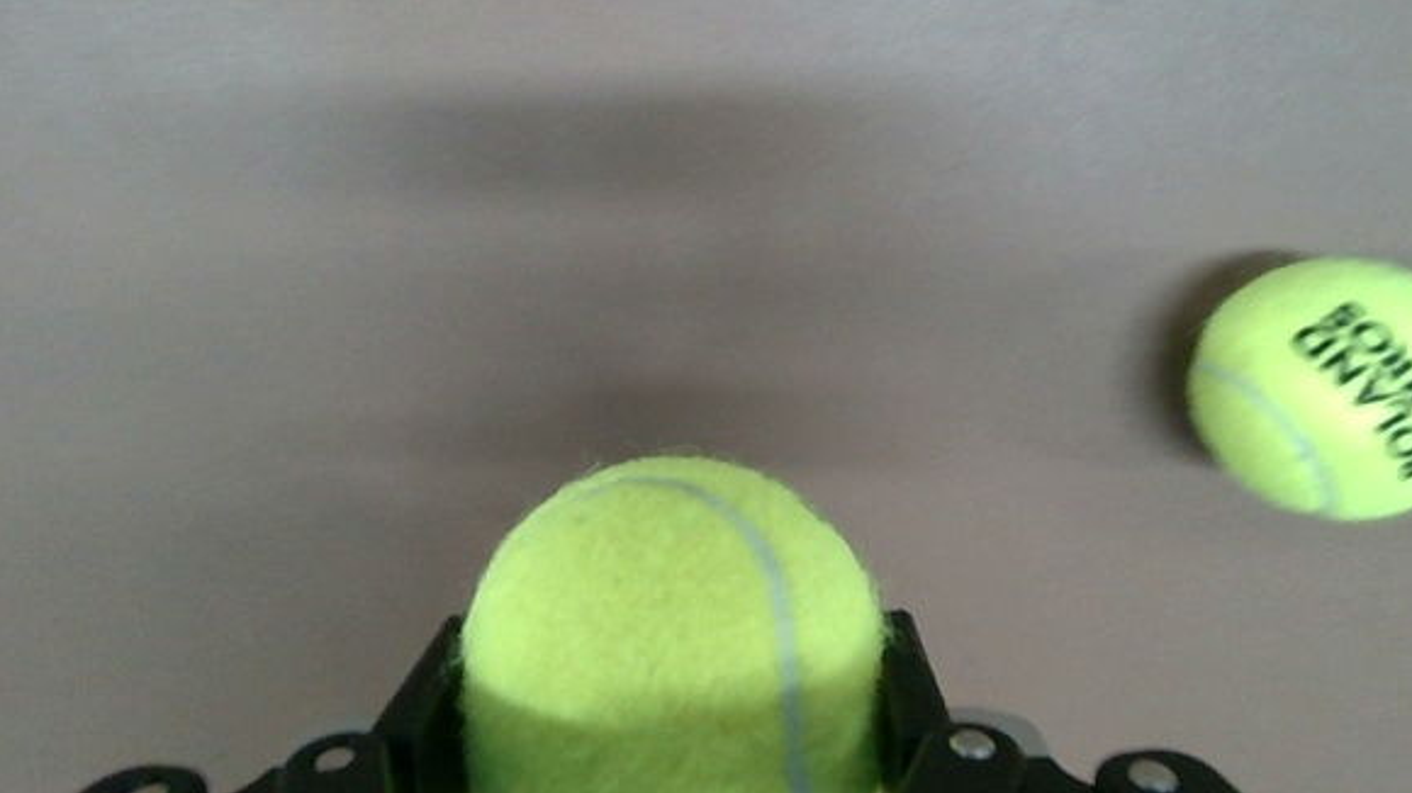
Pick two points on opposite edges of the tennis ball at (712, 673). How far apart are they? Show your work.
True span ≈ 6.0 cm
Edges: (463, 673), (877, 673)
Span in pixels = 877 - 463 = 414 px
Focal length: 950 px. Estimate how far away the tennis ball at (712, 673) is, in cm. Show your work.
Depth = focal length · true span / span in pixels = 950 · 6.0 / 414 = 13.8 cm
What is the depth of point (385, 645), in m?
0.335
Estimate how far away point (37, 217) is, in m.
0.310
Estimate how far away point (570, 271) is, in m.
0.295
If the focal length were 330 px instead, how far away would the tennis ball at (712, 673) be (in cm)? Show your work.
Depth = focal length · true span / span in pixels = 330 · 6.0 / 414 = 4.8 cm
